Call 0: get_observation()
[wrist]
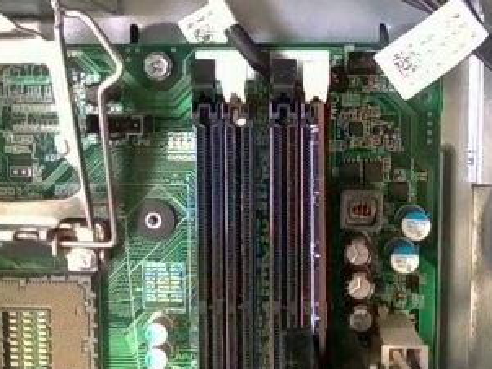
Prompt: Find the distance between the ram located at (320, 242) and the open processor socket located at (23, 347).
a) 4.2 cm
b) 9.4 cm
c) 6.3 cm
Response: b

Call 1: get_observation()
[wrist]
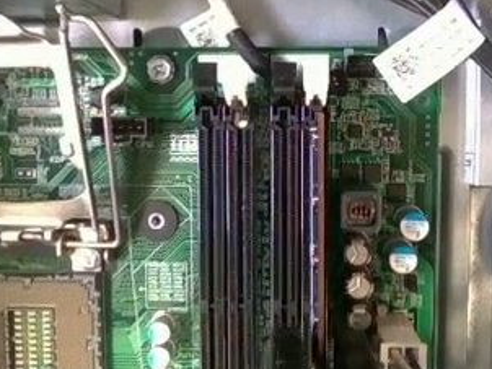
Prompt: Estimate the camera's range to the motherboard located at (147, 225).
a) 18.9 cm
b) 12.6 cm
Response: a

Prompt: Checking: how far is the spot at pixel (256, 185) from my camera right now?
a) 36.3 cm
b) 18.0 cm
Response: b

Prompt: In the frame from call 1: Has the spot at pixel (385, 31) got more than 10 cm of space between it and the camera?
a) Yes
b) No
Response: a

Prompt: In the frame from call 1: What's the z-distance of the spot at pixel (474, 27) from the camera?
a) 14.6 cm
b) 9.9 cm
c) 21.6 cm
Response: a

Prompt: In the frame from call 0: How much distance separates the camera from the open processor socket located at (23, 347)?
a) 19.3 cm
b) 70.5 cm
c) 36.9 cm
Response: a

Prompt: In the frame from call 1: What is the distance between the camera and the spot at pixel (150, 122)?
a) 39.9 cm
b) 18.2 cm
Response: b

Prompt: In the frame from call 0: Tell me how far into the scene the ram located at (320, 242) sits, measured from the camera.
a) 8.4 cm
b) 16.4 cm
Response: b

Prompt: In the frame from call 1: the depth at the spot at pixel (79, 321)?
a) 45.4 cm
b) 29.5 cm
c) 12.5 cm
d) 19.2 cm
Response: d

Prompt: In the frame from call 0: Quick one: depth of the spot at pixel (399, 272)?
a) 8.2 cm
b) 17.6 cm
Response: b

